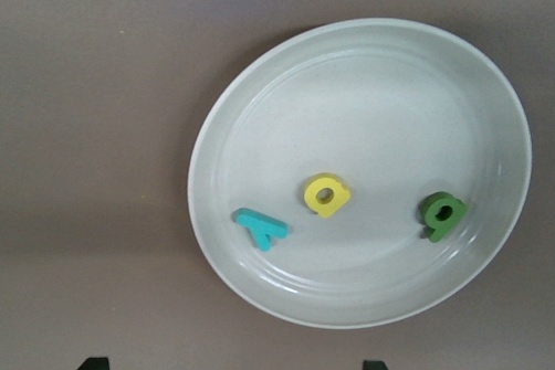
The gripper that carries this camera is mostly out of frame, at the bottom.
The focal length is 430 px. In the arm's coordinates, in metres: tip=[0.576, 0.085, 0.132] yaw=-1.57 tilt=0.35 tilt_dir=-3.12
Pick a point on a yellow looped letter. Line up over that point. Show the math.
Yellow looped letter: pixel (327, 193)
Going straight down, the gripper lands at: (247, 220)
Gap right in the picture ≈ 0.051 m
Gap up in the picture ≈ 0.016 m
Picture right, in the arm's axes = (cos(yaw), sin(yaw)) = (cos(-1.57), sin(-1.57)) = (0.001, -1.000)
Picture up, in the arm's axes = (-sin(yaw), cos(yaw)) = (1.000, 0.001)
Move = gap right × picture right + gap up × picture up = 0.051 × (0.001, -1.000) + 0.016 × (1.000, 0.001) = (0.016, -0.051) m
Goal = tip + move = (0.576, 0.085) + (0.016, -0.051) = (0.592, 0.034) m
Distance to move = √(0.016² + (-0.051)²) = 0.053 m
Lined up to begin with (within 0.02 m)? 0.053 ≥ 0.02, so no
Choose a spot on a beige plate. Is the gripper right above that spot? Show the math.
Beige plate: pixel (243, 124)
Going straight down, the gripper lands at: (247, 220)
Gap right in the picture ≈ 0.000 m
Gap up in the picture ≈ 0.062 m
Picture right, in the arm's axes = (cos(yaw), sin(yaw)) = (cos(-1.57), sin(-1.57)) = (0.001, -1.000)
Picture up, in the arm's axes = (-sin(yaw), cos(yaw)) = (1.000, 0.001)
Move = gap right × picture right + gap up × picture up = 0.000 × (0.001, -1.000) + 0.062 × (1.000, 0.001) = (0.062, 0.000) m
Goal = tip + move = (0.576, 0.085) + (0.062, 0.000) = (0.638, 0.085) m
Distance to move = √(0.062² + 0.000²) = 0.062 m
Lined up (within 0.02 m)? 0.062 ≥ 0.02, so no
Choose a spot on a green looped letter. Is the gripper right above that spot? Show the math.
Green looped letter: pixel (442, 214)
Going straight down, the gripper lands at: (247, 220)
Gap right in the picture ≈ 0.127 m
Gap up in the picture ≈ 0.001 m
Picture right, in the arm's axes = (cos(yaw), sin(yaw)) = (cos(-1.57), sin(-1.57)) = (0.001, -1.000)
Picture up, in the arm's axes = (-sin(yaw), cos(yaw)) = (1.000, 0.001)
Move = gap right × picture right + gap up × picture up = 0.127 × (0.001, -1.000) + 0.001 × (1.000, 0.001) = (0.001, -0.127) m
Goal = tip + move = (0.576, 0.085) + (0.001, -0.127) = (0.577, -0.042) m
Distance to move = √(0.001² + (-0.127)²) = 0.127 m
Lined up (within 0.02 m)? 0.127 ≥ 0.02, so no
